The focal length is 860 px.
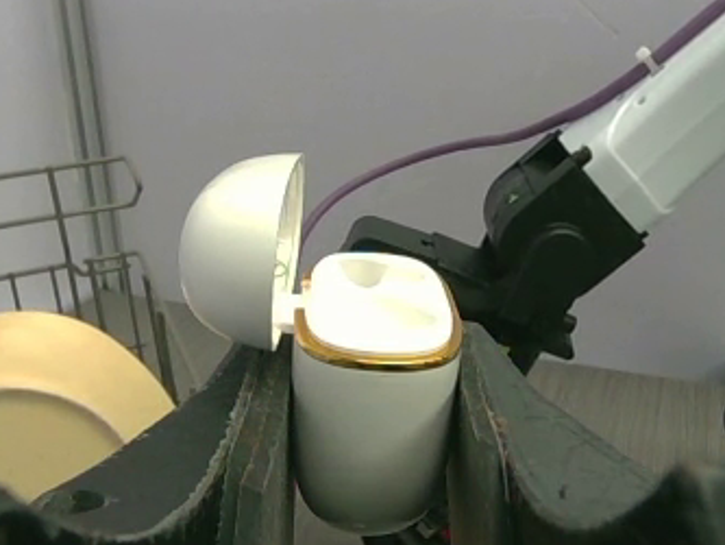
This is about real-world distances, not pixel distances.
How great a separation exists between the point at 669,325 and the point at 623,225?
1.466 feet

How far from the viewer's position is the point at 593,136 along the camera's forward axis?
0.406 metres

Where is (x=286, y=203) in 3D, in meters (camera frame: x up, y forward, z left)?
(0.009, 0.117, 0.010)

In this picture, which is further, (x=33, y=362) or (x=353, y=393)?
(x=33, y=362)

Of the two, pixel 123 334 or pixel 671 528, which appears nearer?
pixel 671 528

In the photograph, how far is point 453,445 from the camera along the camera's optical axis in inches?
4.73

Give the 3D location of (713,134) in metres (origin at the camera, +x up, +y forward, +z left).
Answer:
(0.065, 0.393, -0.165)

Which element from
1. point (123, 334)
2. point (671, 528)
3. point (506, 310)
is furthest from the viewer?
point (123, 334)

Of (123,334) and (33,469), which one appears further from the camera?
(123,334)

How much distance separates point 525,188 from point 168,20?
2.005 ft

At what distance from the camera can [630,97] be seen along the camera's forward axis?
1.323 ft

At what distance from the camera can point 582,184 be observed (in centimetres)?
39.7

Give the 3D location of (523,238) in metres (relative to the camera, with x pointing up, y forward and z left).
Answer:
(0.016, 0.407, -0.077)

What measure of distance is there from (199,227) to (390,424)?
35 millimetres

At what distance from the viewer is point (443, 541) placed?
47.4cm

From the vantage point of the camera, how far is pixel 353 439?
0.110m

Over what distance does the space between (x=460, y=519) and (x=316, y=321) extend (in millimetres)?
32

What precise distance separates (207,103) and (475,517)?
2.855ft

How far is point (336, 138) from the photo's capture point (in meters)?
0.875

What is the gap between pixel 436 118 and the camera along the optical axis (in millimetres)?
825

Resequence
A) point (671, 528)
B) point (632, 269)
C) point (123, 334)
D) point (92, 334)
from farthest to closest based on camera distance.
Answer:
point (123, 334), point (632, 269), point (92, 334), point (671, 528)

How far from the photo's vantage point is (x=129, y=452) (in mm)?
91

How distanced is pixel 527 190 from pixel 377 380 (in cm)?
32.0
